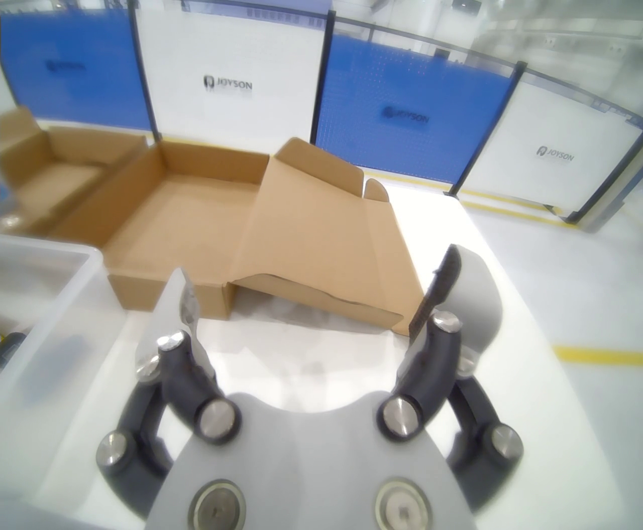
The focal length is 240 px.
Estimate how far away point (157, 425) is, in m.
0.07
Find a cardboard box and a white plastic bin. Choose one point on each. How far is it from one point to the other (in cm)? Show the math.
Cardboard box: at (289, 225), depth ≈ 34.2 cm
White plastic bin: at (50, 271), depth ≈ 22.5 cm
Difference in the image plane ≈ 23.3 cm
Depth difference = 34.2 − 22.5 = 11.7 cm
Distance = √(difference in the image plane² + depth difference²) = √(23.3² + 11.7²) = 26.1 cm
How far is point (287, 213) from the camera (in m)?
0.36
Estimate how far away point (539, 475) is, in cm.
21.5
